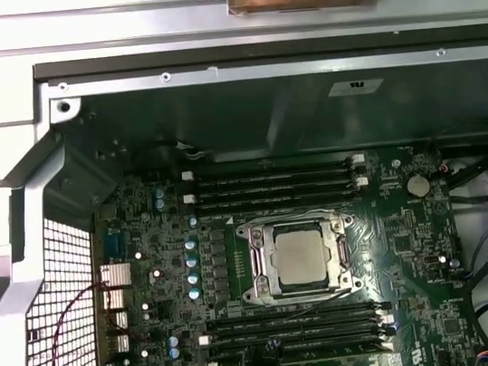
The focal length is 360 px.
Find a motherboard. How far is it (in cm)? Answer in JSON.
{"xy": [324, 257], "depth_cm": 30.6}
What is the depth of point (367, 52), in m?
0.178
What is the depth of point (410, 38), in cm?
17.9
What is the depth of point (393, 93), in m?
0.223
